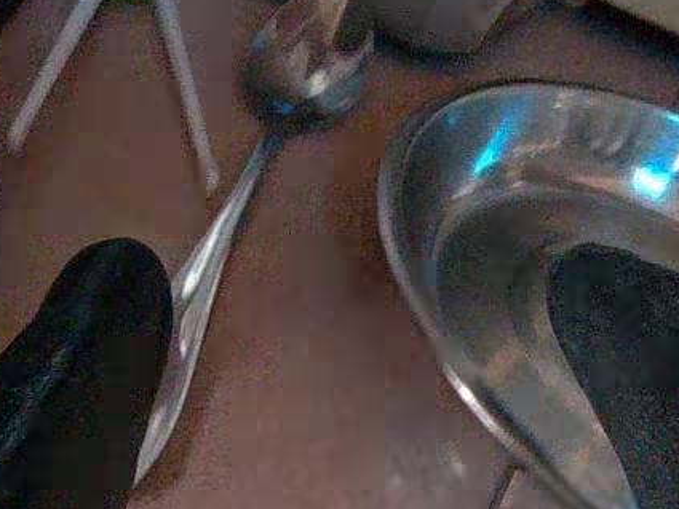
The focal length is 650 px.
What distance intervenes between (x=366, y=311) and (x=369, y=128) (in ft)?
0.260

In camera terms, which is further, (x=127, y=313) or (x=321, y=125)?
(x=321, y=125)

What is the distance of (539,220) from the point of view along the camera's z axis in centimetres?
20.8

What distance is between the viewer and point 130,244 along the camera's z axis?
0.093 meters

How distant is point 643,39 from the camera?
321 mm

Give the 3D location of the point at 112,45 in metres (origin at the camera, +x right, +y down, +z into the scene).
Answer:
(-0.078, -0.072, 0.221)

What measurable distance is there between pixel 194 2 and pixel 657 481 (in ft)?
0.763

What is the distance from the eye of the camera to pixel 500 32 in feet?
0.949

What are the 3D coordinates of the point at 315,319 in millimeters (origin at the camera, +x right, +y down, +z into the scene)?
(-6, 17, 166)

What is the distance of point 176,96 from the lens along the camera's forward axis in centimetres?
21.1

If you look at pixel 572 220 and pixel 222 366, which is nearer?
pixel 222 366

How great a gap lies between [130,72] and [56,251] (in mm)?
79

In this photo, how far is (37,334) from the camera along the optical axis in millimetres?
73

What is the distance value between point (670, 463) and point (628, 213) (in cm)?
15.9

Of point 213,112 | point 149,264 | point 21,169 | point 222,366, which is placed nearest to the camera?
point 149,264

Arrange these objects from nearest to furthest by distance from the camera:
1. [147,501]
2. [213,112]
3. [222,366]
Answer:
[147,501]
[222,366]
[213,112]

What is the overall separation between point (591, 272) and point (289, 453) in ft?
0.253

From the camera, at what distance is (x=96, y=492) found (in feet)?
0.231

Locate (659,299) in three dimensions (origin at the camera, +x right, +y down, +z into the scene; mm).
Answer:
(40, 6, 82)

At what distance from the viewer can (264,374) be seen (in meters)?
0.152

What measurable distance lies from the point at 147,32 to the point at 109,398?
0.614ft

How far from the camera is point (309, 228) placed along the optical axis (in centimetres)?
18.7
